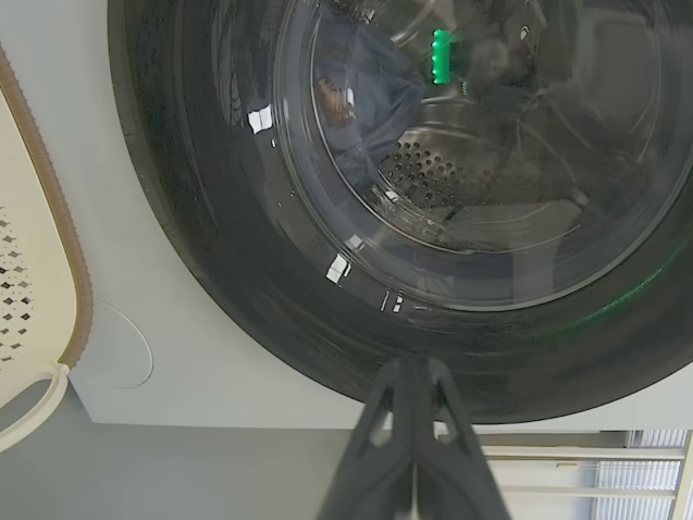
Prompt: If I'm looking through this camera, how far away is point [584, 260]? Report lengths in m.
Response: about 0.376 meters

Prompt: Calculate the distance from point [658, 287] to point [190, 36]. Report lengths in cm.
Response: about 34.6 centimeters

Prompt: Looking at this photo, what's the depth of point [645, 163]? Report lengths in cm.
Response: about 34.6 centimeters

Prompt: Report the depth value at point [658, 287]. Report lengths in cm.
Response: about 34.4 centimeters

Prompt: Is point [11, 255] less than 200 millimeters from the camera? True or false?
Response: false

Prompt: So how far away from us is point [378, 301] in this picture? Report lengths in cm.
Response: about 41.2 centimeters

